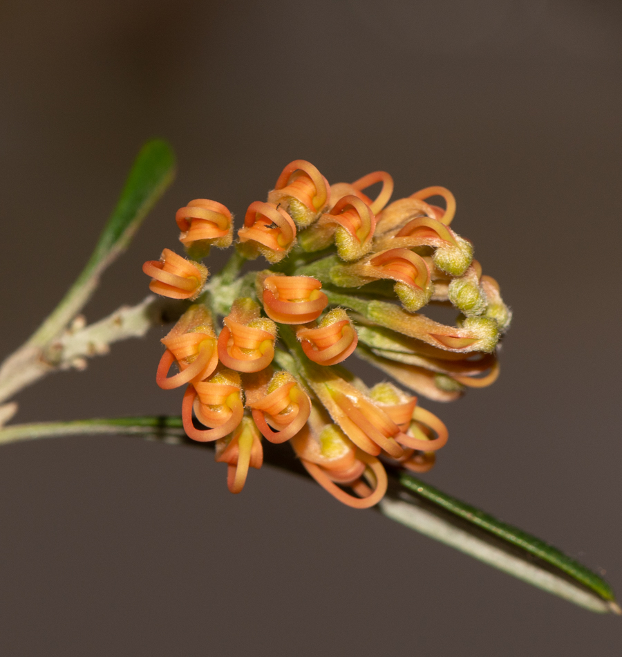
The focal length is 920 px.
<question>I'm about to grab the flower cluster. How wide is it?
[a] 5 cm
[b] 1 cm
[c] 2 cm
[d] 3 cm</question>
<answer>[d] 3 cm</answer>
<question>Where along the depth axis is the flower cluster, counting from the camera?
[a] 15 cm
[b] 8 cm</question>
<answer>[b] 8 cm</answer>
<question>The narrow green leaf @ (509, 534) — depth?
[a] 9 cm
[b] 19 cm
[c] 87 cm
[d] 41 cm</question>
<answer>[a] 9 cm</answer>
